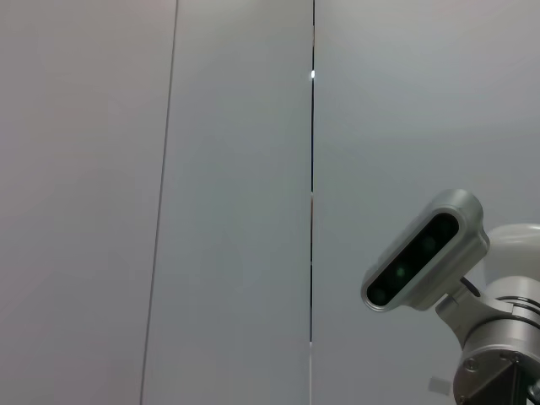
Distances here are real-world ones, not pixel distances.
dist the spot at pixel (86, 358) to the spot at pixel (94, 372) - 0.017 m
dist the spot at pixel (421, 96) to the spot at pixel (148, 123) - 0.515 m
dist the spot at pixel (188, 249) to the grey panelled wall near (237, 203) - 0.128 m
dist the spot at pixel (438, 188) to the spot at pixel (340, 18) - 0.375 m
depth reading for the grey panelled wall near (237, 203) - 0.688 m
